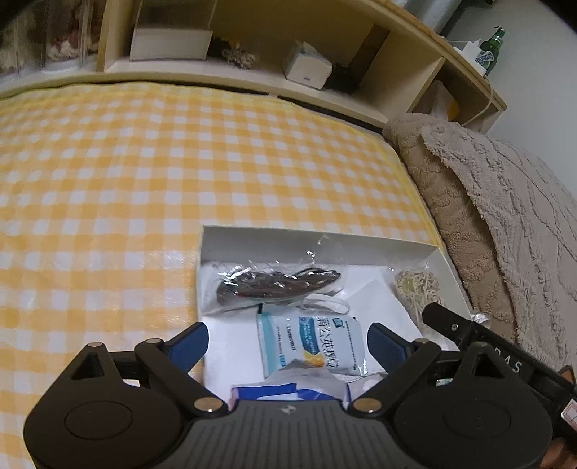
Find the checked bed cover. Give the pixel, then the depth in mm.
(144, 162), 282 mm
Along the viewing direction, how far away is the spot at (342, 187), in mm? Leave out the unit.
399
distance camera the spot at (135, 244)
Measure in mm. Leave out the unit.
234
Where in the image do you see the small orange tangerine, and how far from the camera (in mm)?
not in this picture
